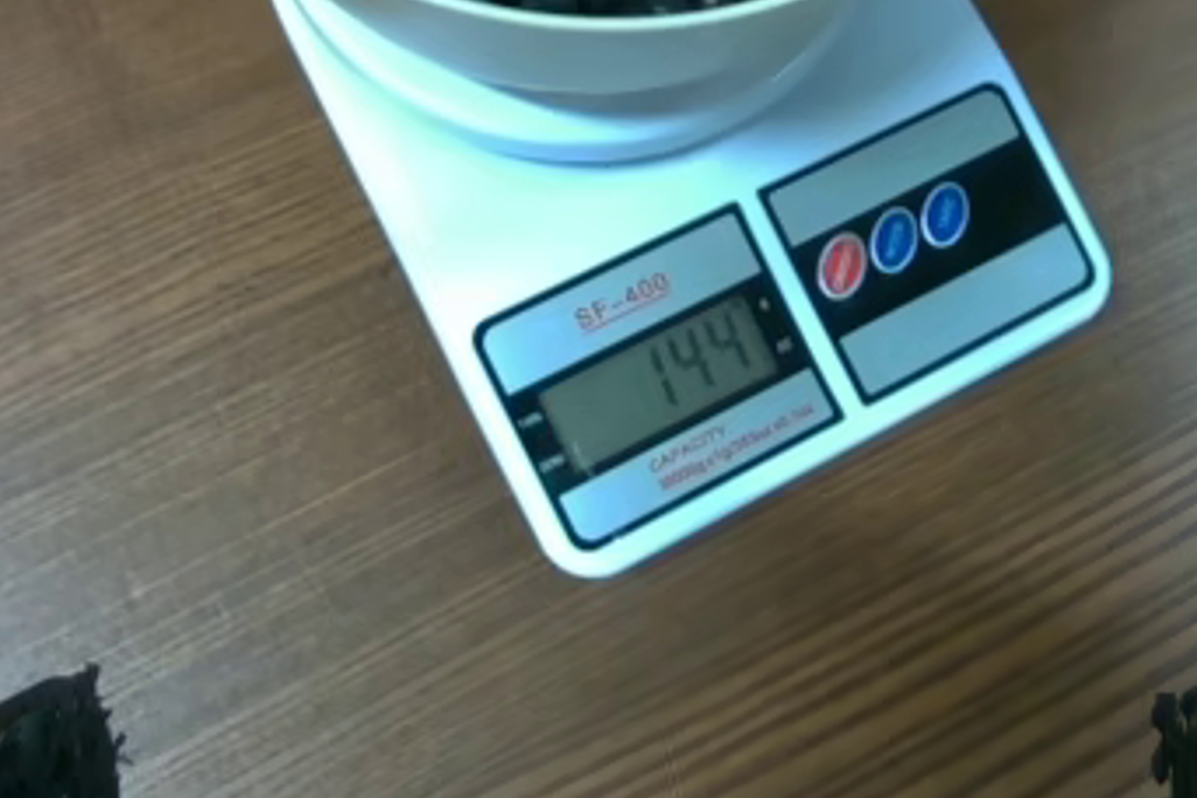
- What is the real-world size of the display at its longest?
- 2.0 in
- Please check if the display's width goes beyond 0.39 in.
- yes
